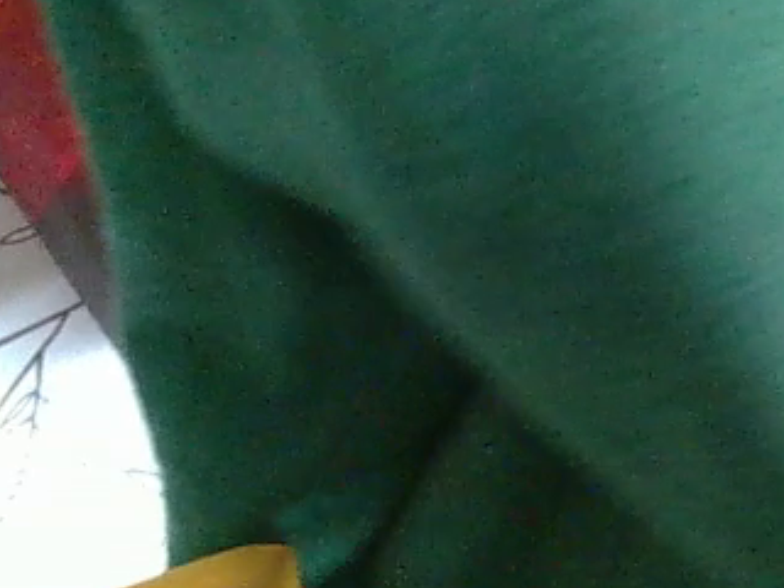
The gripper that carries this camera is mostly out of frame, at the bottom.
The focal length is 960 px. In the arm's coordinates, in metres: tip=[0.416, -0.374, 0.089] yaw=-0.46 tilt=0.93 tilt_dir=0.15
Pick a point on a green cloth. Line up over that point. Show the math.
Green cloth: pixel (552, 135)
Where the gripper would land: (529, 583)
Error right in the image ≈ -0.018 m, after correcting for the viewing angle (in raw pixels, the point is right of the landing spot)
Error up in the image ≈ 0.041 m
Image right, in the arm's axes = (cos(yaw), sin(yaw)) = (cos(-0.46), sin(-0.46)) = (0.896, -0.444)
Image up, in the arm's axes = (-sin(yaw), cos(yaw)) = (0.444, 0.896)
Move = error right * image right + error up * image up = -0.018 * (0.896, -0.444) + 0.041 * (0.444, 0.896) = (0.002, 0.045) m
New position = tip + move = (0.416, -0.374) + (0.002, 0.045) = (0.418, -0.329) m
Length of the move = sqrt(0.002^2 + 0.045^2) = 0.045 m
Lined up before moving (within 0.02 m)? 0.045 >= 0.02, so no
